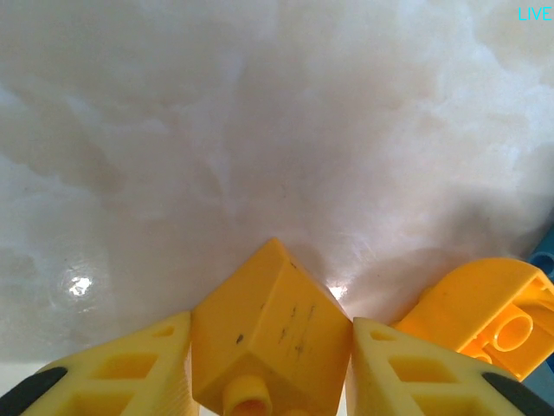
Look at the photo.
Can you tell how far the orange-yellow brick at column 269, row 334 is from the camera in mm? About 74 millimetres.
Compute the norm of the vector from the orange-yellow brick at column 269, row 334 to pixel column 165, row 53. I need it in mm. My estimate is 64 millimetres.
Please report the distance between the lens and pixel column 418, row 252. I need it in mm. About 104 millimetres.
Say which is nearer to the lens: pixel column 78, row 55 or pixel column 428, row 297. Pixel column 78, row 55, it seems.
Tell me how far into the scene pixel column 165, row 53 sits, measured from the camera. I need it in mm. Maybe 71 millimetres.
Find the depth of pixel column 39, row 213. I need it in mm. Roughly 75 millimetres from the viewpoint.
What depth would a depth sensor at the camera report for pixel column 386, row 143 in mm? The depth is 89 millimetres.
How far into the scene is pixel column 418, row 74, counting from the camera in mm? Maybe 85 millimetres.
